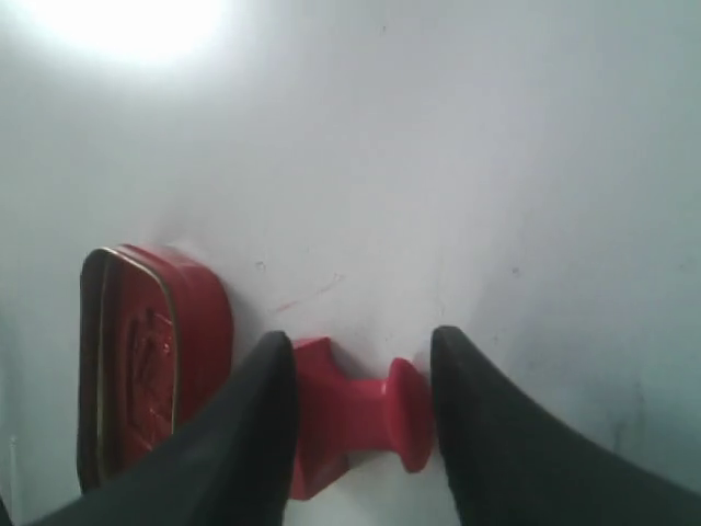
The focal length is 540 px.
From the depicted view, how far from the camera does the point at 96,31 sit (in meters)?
0.258

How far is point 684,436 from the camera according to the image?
0.327 feet

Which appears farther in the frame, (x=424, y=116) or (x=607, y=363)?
(x=424, y=116)

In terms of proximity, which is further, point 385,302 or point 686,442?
point 385,302

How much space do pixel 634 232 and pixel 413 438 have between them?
0.062 m

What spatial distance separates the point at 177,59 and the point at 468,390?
0.583ft

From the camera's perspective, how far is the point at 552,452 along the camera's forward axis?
70 millimetres

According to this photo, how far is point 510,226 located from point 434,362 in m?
0.036

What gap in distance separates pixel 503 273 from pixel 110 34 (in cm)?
21.5

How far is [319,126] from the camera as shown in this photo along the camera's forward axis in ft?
0.531

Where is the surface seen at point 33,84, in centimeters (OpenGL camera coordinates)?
(-18.3, 8.8, -31.5)

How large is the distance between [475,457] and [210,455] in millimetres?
39

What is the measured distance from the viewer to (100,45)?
25.6cm

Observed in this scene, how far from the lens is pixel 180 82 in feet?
0.696

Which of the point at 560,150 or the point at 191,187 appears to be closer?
the point at 560,150

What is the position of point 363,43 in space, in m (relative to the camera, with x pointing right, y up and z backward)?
(0.004, 0.054, -0.150)

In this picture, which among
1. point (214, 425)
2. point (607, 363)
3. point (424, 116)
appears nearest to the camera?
point (214, 425)

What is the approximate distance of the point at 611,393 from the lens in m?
0.108

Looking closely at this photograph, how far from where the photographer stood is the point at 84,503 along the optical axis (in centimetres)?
6.2

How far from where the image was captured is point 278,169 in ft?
0.569

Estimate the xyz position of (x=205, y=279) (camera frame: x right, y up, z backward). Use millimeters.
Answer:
(-50, -15, -189)

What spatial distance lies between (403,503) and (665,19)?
0.127m

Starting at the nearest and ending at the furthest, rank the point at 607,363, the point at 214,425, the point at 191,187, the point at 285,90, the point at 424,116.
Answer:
the point at 214,425
the point at 607,363
the point at 424,116
the point at 285,90
the point at 191,187
